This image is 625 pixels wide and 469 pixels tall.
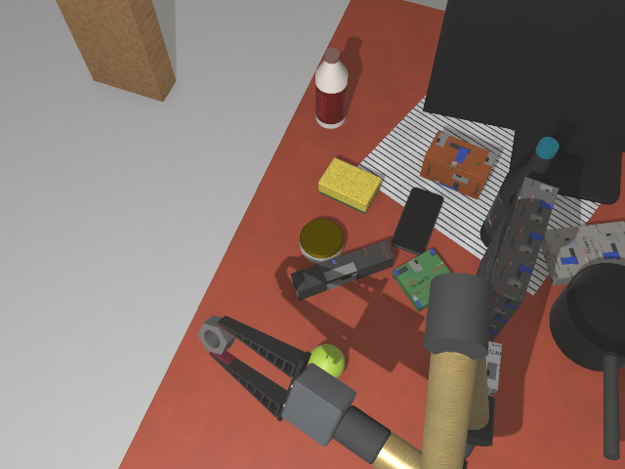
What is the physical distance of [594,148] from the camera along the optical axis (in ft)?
4.29

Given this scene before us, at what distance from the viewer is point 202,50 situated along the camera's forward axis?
7.554 feet

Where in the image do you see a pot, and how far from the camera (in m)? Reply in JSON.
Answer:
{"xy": [610, 324], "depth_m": 1.138}

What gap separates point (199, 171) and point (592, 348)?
1.38m

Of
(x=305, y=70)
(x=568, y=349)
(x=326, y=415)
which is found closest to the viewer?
(x=326, y=415)

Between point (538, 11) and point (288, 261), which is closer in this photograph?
point (538, 11)

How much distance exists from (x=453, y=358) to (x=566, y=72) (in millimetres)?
735

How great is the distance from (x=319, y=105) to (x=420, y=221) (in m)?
0.32

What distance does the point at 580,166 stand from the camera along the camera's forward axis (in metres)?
1.29

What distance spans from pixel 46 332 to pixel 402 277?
3.781 ft

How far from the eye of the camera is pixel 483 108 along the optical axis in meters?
1.23

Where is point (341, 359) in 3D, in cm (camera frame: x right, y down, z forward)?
(4.9, 21.2, 106.9)

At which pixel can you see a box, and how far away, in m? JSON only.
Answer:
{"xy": [587, 249], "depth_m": 1.172}

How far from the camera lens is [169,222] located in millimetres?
1972

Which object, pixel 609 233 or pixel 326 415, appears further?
pixel 609 233

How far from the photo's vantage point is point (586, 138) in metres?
1.22

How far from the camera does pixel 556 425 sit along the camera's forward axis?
1.06 m

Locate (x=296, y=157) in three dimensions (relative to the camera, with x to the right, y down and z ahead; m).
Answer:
(-0.034, -0.161, 1.318)

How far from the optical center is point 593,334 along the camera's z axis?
3.706ft

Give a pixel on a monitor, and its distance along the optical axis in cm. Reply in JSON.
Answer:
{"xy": [589, 82], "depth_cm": 109.8}
